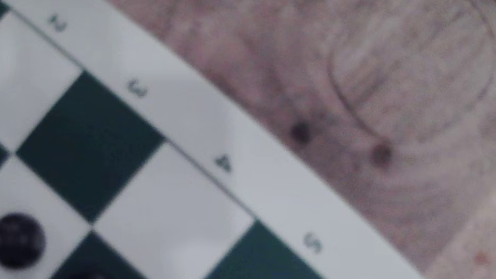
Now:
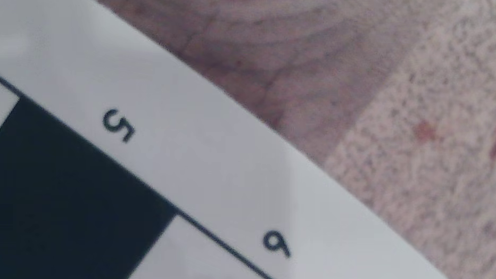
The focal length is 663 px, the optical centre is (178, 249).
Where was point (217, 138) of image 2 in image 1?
[367, 256]
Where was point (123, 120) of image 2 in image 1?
[315, 240]
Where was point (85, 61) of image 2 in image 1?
[296, 203]
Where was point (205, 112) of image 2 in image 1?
[362, 240]
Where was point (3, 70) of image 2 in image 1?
[245, 200]
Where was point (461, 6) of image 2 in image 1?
out of view
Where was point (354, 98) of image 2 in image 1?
[443, 237]
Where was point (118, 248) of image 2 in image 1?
out of view
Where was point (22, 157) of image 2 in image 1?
[253, 256]
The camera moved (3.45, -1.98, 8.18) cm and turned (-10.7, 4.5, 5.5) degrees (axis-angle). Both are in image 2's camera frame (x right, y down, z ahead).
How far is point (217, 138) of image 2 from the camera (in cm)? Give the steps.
Match in image 1: (367, 256)
Lens distortion: too large to triangulate
Depth by eye ≈ 11.7 cm
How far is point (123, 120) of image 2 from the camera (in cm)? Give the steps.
Match in image 1: (315, 240)
Lens distortion: small
With the camera's turn undone = (315, 240) rotated by (10.7, -4.5, -5.5) degrees = (256, 105)
Disparity in x = 256 − 123 = 133 px
Pixels from centre = 256 − 178 = 78 px
Depth = (focal length × move right − pixels from centre × move ahead) / disparity = (663 × 3.45 − 78 × 8.18) / 133 = (2287.35 − 638.04) / 133 = 1649.31 / 133 = 12.4 cm
